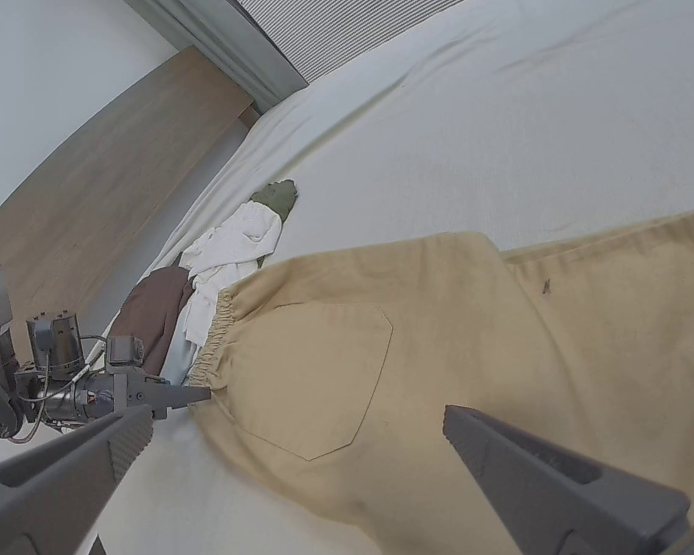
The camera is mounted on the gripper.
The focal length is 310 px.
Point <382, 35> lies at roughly 100.5 cm from the camera.
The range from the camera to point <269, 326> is 29.2 cm.
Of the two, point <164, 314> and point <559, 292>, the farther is point <164, 314>.
